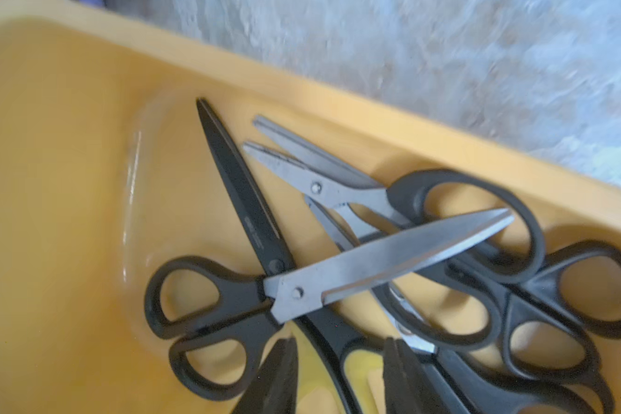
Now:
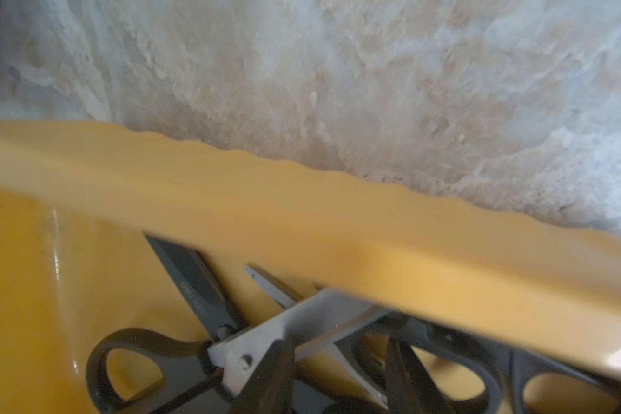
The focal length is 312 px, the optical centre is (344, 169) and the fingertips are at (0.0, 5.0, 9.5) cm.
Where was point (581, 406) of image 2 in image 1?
[556, 356]
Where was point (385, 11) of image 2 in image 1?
[449, 24]
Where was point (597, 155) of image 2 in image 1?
[595, 161]
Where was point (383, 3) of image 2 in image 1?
[449, 18]
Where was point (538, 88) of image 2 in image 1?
[558, 103]
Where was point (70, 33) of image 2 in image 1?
out of view
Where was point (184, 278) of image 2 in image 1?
[247, 213]
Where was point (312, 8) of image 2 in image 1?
[392, 11]
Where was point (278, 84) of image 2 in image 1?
[352, 66]
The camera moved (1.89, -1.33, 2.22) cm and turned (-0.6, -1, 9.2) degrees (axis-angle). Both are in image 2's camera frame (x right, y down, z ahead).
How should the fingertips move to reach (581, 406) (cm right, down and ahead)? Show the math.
In image 1: (556, 356)
Lens distortion: small
Without the rotation = (556, 356) rotated by (0.6, 1, -9.2) degrees = (590, 317)
Disparity in y = 317 - 406 = -89 px
Pixels from centre = 317 - 169 = 148 px
Depth = (focal length * move down - pixels from centre * move ahead) / disparity = (312 * (-1.33) - 148 * 2.22) / (-89) = (-414.96 - 328.56) / (-89) = -743.52 / (-89) = 8.4 cm
Right of the camera: about 6.4 cm
Down from the camera: about 5.9 cm
From the fingertips = (right, down, depth) - fingertips = (6.4, 5.9, 8.4) - (0.0, 5.0, 9.5) = (6.4, 0.9, -1.1) cm
Is that point where the fingertips would close? no
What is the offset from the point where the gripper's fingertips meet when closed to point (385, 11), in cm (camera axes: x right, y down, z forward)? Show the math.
In image 1: (449, 24)
Lens distortion: small
Without the rotation = (449, 24) rotated by (0.6, 1, -9.2) degrees = (431, 4)
Disparity in x = 431 - 385 = 46 px
Pixels from centre = 431 - 344 = 87 px
Depth = (focal length * move right - pixels from centre * move ahead) / disparity = (312 * 1.89 - 87 * 2.22) / 46 = (589.68 - 193.14) / 46 = 396.54 / 46 = 8.6 cm
Right of the camera: about 1.1 cm
Down from the camera: about -4.1 cm
From the fingertips = (right, down, depth) - fingertips = (1.1, -4.1, 8.6) - (0.0, 5.0, 9.5) = (1.1, -9.1, -0.9) cm
Is that point where the fingertips would close? no
